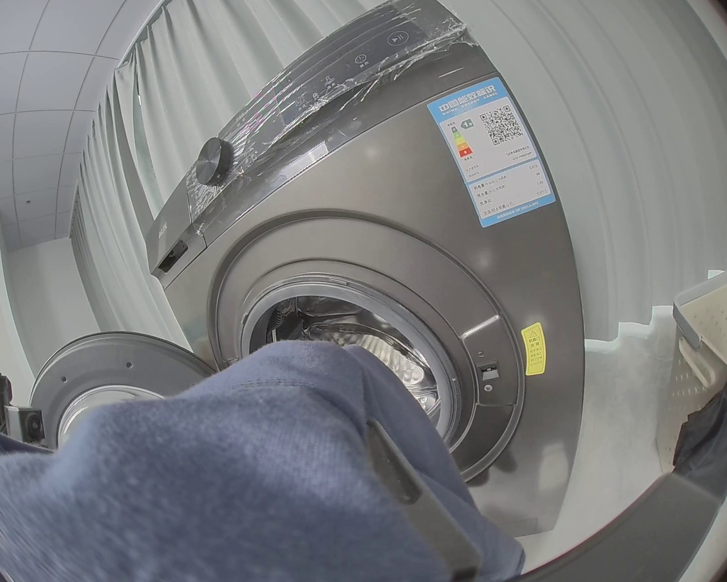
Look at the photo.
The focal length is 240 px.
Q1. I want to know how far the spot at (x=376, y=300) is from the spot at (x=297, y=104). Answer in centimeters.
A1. 20.5 centimeters or so.

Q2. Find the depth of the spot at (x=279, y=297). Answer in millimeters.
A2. About 270 millimeters from the camera.

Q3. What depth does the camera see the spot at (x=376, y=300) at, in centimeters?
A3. I'd estimate 23.1 centimeters.

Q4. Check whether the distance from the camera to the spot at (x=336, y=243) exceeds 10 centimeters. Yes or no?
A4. Yes

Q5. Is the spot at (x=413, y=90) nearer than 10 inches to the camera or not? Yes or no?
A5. Yes

